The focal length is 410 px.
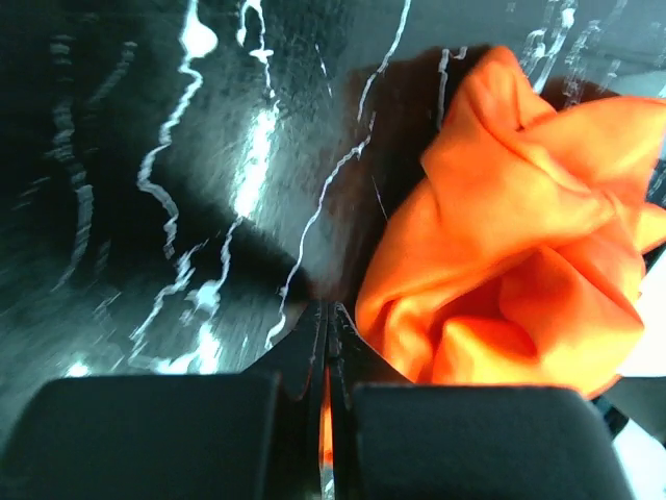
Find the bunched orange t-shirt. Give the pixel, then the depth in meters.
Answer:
(520, 240), 0.125 meters

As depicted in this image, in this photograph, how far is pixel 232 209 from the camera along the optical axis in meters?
0.11

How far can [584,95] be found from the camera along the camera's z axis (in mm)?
193

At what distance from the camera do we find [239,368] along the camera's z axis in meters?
0.14

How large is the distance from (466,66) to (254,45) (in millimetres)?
77

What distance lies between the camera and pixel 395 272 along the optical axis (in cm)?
13.6

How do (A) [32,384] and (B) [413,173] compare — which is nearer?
(A) [32,384]

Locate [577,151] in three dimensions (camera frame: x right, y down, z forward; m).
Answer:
(0.101, -0.043, 0.167)

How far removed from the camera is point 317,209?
0.412 feet

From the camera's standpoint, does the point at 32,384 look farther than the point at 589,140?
No

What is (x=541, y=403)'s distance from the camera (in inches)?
1.36

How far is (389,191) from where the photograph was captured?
0.466ft

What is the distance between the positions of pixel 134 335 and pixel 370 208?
8.3 centimetres

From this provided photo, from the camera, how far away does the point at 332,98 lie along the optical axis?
10.7 cm

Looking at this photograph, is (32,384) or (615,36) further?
(615,36)

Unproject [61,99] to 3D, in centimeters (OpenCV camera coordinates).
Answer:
(-4.9, -2.8, 7.2)

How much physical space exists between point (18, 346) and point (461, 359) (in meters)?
0.12

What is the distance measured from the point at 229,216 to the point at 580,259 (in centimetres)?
11.2
